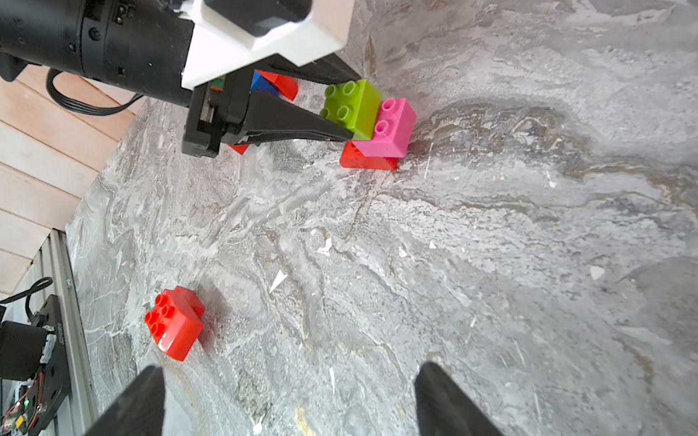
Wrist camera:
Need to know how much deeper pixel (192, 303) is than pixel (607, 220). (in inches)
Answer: 4.7 inches.
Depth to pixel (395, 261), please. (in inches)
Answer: 9.7 inches.
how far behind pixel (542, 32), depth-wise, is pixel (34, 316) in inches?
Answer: 9.1 inches.
